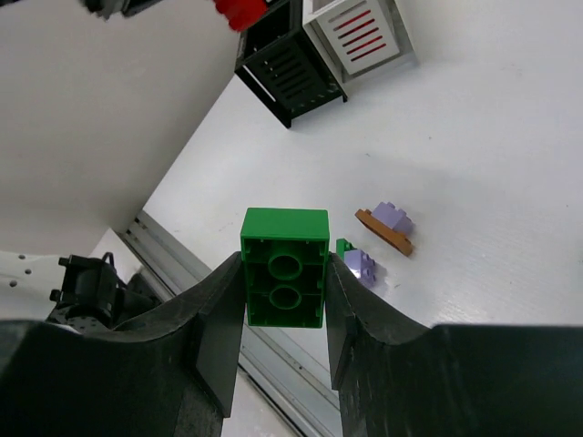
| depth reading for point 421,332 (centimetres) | 6.8 |
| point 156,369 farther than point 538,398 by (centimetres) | 2.6 |
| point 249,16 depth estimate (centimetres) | 28.0 |
